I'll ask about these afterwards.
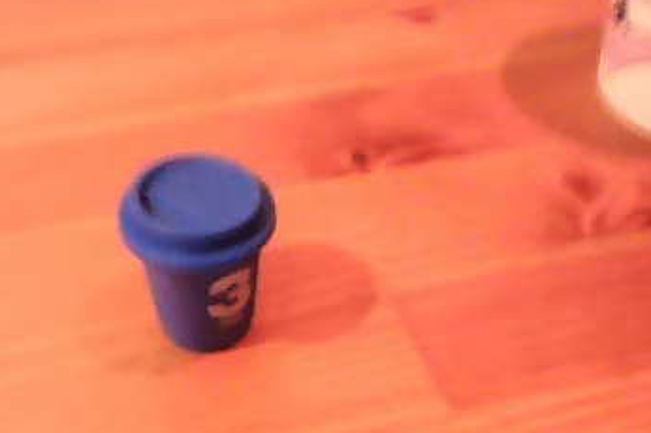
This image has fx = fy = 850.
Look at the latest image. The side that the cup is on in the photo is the left.
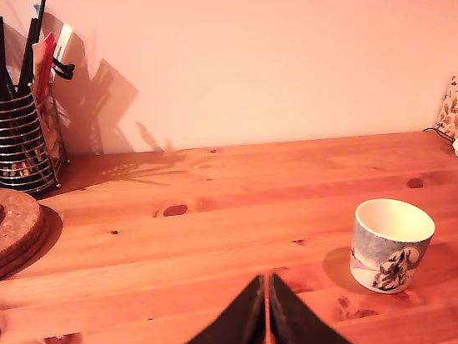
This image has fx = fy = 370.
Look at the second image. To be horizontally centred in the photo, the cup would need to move left.
